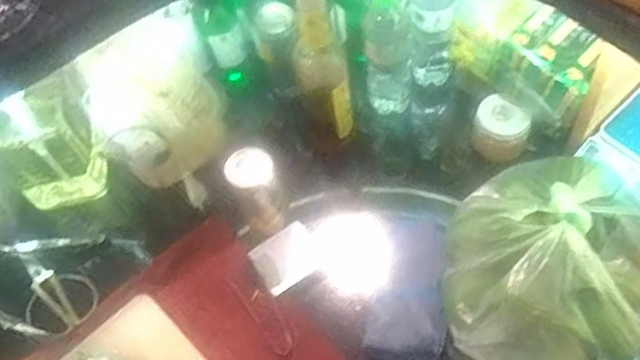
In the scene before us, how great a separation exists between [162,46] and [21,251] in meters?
0.32

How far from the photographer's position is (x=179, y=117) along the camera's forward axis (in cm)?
86.1

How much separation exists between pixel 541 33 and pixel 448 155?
32.4 centimetres

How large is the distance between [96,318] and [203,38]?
0.40 m

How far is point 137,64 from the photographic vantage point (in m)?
0.86

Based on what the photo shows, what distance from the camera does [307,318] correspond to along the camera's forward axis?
29.30 inches

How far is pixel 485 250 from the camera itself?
26.36 inches

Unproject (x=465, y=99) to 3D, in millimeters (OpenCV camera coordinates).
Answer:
(232, -127, 957)

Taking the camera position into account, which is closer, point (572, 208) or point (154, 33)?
point (572, 208)

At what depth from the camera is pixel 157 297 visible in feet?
2.55

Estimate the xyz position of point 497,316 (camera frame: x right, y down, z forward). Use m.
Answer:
(0.185, 0.143, 0.622)

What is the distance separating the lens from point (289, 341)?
733 millimetres

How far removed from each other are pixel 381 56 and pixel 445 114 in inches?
9.02

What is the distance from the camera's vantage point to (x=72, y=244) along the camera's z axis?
0.83m

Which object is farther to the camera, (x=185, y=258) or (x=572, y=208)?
(x=185, y=258)

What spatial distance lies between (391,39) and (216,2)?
252mm

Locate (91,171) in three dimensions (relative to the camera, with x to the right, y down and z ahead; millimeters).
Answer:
(-309, -11, 875)

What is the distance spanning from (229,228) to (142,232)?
0.25 m

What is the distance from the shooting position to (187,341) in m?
0.75

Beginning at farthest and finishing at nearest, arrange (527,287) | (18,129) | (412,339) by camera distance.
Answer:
(18,129)
(412,339)
(527,287)

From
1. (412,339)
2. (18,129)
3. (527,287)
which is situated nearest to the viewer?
(527,287)

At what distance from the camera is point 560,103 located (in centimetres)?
72.7

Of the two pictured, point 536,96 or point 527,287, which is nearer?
point 527,287
